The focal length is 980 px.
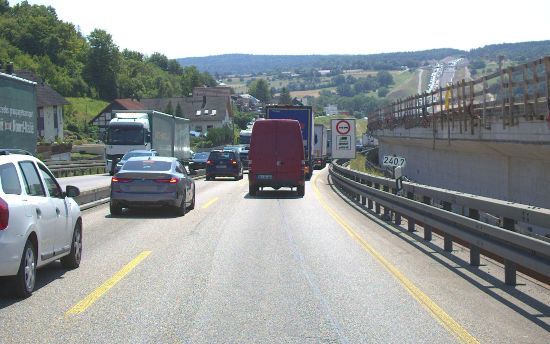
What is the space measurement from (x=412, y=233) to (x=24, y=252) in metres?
10.7

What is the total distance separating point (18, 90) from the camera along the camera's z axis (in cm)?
3283

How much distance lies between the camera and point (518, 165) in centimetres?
3520

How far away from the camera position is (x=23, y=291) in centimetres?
969

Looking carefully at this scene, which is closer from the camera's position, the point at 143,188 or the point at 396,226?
the point at 396,226

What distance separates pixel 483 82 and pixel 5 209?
2828 cm

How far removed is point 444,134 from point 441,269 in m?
32.2

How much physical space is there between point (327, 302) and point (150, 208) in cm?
1360

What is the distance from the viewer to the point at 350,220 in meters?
22.4

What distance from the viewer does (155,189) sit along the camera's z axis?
74.1ft

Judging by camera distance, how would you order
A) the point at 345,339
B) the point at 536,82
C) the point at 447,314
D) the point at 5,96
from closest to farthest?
the point at 345,339 < the point at 447,314 < the point at 536,82 < the point at 5,96

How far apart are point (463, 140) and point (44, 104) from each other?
665 inches

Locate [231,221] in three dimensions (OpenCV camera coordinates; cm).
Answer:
(-93, 118, 2184)

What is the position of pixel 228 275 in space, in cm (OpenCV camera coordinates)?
(-57, 133, 1233)

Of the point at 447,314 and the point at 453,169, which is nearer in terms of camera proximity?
the point at 447,314

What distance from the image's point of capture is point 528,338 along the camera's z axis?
8264 mm

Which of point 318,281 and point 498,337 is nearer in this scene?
point 498,337

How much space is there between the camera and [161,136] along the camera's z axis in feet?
206

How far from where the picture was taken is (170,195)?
22.3m

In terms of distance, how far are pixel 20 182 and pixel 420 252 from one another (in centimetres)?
724

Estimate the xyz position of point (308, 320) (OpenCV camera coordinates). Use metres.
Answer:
(0.33, 1.40, 9.13)

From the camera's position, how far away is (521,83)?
29.6 metres

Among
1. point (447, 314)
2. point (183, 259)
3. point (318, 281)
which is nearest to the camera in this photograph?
point (447, 314)
